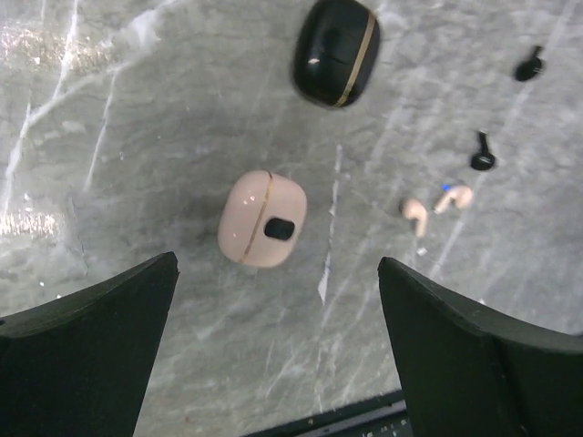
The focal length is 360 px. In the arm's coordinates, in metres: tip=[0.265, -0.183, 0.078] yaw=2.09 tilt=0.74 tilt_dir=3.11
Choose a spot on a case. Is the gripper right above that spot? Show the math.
Case: pixel (339, 43)
Where the gripper would land: (243, 233)
Error right in the picture ≈ 0.050 m
Error up in the picture ≈ 0.095 m
Picture right, in the arm's axes = (cos(yaw), sin(yaw)) = (cos(2.09), sin(2.09)) = (-0.496, 0.868)
Picture up, in the arm's axes = (-sin(yaw), cos(yaw)) = (-0.868, -0.496)
Move = error right × picture right + error up × picture up = 0.050 × (-0.496, 0.868) + 0.095 × (-0.868, -0.496) = (-0.107, -0.004) m
Goal = tip + move = (0.265, -0.183) + (-0.107, -0.004) = (0.158, -0.187) m
Distance to move = √((-0.107)² + (-0.004)²) = 0.107 m
Lined up (within 0.02 m)? 0.107 ≥ 0.02, so no
